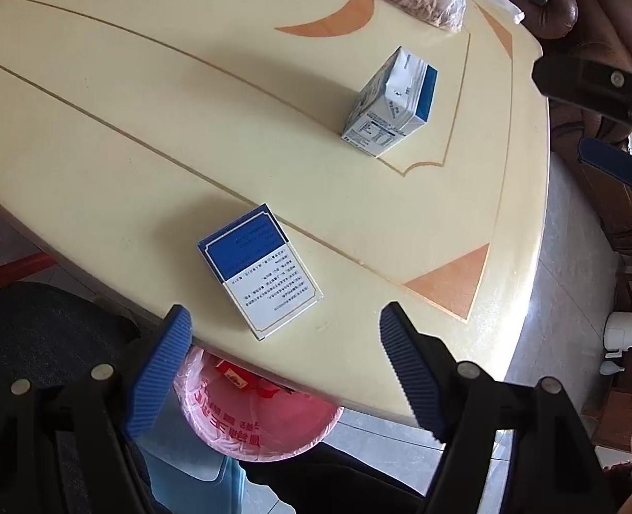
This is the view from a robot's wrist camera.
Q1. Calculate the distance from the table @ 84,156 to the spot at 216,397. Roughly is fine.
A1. 48 centimetres

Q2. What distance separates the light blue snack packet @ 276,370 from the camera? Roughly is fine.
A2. Not visible

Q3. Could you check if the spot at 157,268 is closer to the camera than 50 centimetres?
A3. Yes

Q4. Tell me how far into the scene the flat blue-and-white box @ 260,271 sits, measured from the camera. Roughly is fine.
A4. 23 centimetres

